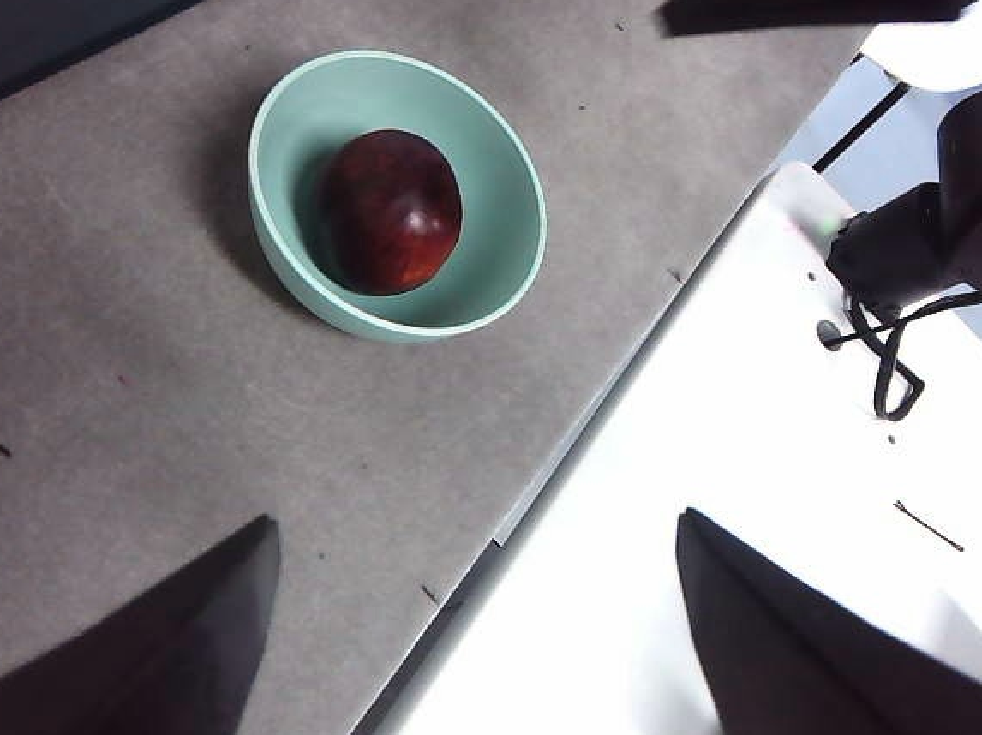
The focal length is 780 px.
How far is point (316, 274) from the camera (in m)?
0.326
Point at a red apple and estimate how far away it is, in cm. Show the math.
Location: (389, 216)
Opposite edges: (391, 131), (391, 293)
Span in pixels = 293 - 131 = 162 px
Real span ≈ 6.3 cm
Distance = focal length × real span / span in pixels = 780 × 6.3 / 162 = 30.3 cm
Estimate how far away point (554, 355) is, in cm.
37.2
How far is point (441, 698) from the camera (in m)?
0.298
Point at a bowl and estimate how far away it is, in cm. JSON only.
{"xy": [343, 96], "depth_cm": 32.1}
